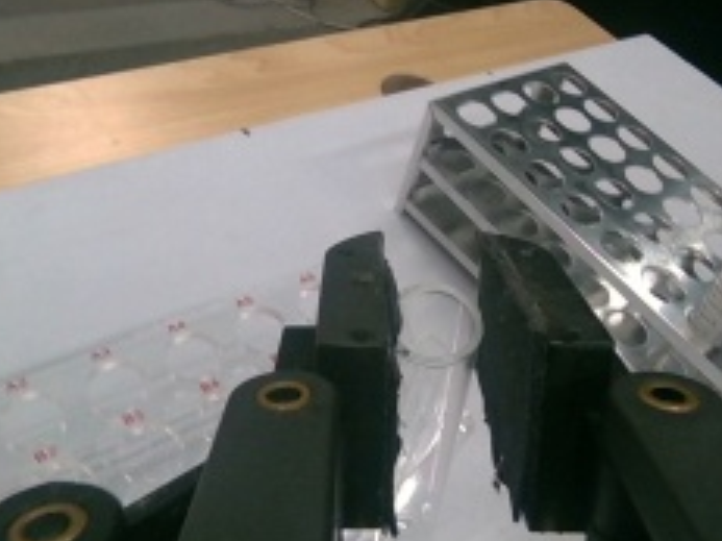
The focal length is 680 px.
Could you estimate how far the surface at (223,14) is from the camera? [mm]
1782 mm
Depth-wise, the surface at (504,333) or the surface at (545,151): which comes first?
The surface at (504,333)
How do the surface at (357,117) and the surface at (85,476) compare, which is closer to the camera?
The surface at (85,476)
